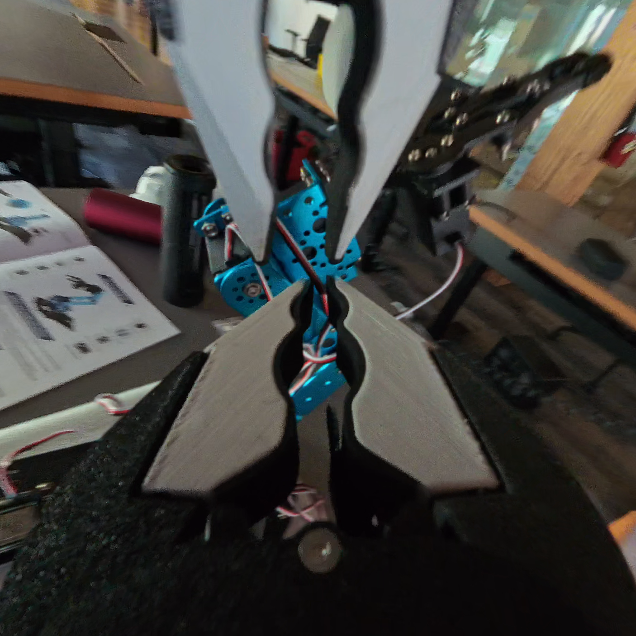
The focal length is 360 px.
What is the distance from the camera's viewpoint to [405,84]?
0.100 metres

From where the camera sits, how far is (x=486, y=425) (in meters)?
0.074

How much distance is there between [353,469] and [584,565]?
0.038m

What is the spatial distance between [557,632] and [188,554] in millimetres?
48

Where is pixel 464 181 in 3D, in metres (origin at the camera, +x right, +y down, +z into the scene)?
(0.058, -0.054, 0.142)

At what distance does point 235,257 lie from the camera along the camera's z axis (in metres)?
0.149

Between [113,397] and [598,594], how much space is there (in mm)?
383

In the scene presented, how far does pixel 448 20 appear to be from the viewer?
94 millimetres

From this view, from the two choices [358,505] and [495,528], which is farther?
[358,505]

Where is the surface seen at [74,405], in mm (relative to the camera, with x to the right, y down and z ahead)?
(-228, 83, 346)

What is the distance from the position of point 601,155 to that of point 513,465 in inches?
102.93

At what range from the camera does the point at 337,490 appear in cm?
34.6

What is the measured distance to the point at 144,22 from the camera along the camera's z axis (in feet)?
14.558

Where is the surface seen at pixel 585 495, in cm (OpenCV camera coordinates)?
(4.6, 3.1, 6.2)

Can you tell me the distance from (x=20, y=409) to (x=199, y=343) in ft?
0.576

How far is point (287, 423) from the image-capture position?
75 millimetres

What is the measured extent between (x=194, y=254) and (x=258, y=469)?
413 millimetres

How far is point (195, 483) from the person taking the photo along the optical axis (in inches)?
2.55

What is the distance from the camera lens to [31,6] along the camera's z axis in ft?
4.445
